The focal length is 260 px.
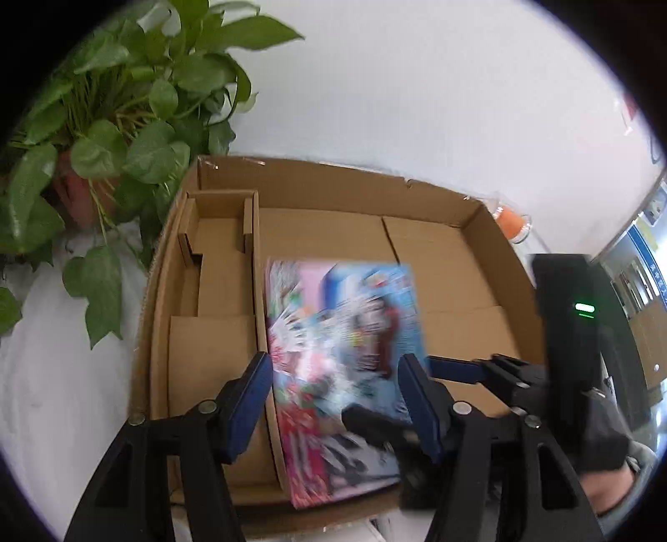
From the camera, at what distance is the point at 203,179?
22.4cm

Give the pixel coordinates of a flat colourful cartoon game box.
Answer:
(342, 359)

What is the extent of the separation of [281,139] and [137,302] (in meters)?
0.353

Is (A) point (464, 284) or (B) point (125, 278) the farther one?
(A) point (464, 284)

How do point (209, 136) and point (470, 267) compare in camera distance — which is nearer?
point (209, 136)

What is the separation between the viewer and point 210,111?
233 mm

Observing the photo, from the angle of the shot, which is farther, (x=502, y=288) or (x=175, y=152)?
(x=502, y=288)

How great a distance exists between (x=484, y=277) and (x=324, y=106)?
370mm

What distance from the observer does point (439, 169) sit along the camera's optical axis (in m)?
0.504

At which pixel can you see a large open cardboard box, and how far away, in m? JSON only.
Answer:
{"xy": [417, 250], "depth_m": 0.302}

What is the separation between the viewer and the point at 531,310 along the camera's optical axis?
0.248m

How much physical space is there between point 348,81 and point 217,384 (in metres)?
0.446

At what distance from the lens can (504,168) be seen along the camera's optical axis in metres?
0.509

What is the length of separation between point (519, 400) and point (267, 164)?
0.932 feet

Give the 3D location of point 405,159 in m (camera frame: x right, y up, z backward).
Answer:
(0.149, 0.264, -0.473)

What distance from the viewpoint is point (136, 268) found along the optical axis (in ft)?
0.639

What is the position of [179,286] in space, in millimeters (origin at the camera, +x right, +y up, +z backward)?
(-117, 1, -171)

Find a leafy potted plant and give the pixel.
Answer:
(104,146)

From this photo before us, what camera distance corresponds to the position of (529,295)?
0.252 metres

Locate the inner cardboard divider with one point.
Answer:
(257, 291)

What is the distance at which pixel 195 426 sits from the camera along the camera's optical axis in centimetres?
6.4
